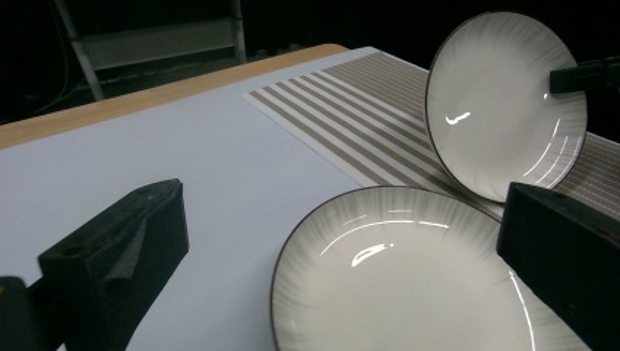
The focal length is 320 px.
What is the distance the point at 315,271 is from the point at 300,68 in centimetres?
38.2

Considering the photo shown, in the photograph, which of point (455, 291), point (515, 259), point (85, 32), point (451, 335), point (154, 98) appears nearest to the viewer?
point (515, 259)

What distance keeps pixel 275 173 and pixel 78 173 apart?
19.2cm

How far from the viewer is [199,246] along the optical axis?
253 mm

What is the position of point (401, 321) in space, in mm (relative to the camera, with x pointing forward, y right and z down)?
(205, 59, 94)

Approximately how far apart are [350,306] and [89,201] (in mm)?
243

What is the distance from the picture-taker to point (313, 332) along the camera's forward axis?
0.192m

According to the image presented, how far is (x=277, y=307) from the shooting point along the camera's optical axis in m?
0.179

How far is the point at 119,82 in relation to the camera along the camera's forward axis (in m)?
1.657

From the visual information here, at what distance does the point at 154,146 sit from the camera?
34.5 centimetres

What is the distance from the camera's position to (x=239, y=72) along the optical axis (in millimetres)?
527

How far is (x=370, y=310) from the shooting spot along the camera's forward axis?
20.9 cm

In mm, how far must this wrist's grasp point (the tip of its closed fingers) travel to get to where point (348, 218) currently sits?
135

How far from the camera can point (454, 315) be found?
21.1 centimetres

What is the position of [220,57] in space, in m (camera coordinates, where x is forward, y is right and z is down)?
(1.770, -0.505, -0.661)

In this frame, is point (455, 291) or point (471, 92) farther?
point (471, 92)

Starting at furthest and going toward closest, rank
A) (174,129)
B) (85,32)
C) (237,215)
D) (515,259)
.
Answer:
1. (85,32)
2. (174,129)
3. (237,215)
4. (515,259)

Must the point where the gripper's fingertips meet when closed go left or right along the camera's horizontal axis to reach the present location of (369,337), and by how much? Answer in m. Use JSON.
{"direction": "right", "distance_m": 0.027}

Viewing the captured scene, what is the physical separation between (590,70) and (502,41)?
8.4 cm

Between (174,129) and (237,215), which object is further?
(174,129)

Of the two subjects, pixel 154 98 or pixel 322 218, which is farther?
pixel 154 98

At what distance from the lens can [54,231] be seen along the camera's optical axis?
0.254 m

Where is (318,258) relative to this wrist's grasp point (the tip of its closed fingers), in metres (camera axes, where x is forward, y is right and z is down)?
(0.110, -0.004, 0.050)

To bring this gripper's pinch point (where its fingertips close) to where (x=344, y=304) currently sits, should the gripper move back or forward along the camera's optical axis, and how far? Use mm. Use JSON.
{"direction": "forward", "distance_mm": 95}

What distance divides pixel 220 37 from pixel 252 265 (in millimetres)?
1667

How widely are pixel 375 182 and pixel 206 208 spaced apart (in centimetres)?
16.3

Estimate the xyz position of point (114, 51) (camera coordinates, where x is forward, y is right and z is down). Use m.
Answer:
(1.407, -0.874, -0.554)
